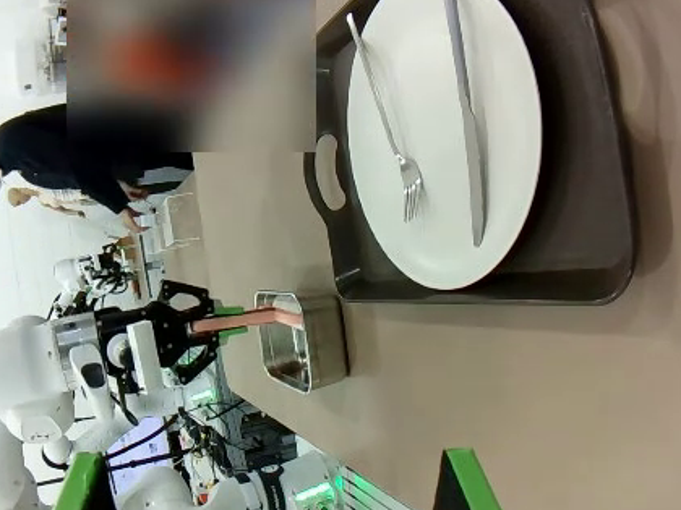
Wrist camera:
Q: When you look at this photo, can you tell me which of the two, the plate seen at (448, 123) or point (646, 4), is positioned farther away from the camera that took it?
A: the plate seen at (448, 123)
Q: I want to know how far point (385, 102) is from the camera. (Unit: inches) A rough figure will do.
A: 21 inches
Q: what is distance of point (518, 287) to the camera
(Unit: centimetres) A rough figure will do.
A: 41 centimetres
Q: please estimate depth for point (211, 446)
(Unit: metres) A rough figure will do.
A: 2.33 metres
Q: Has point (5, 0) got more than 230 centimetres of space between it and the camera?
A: yep
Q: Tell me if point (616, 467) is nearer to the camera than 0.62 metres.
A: yep
